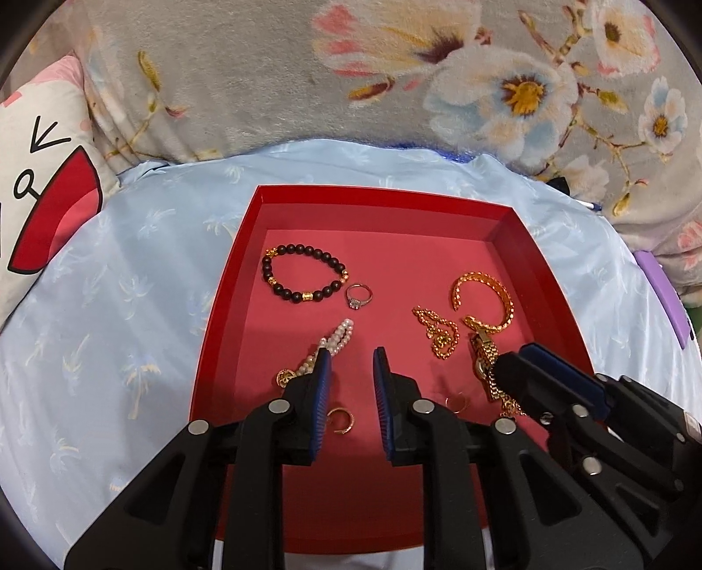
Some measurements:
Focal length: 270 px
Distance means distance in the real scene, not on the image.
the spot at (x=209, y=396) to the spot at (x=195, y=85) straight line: 345 mm.
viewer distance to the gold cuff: 210 mm.
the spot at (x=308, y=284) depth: 205 mm.
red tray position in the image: (x=377, y=195)
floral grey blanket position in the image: (x=307, y=79)
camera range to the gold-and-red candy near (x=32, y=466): Not in frame.
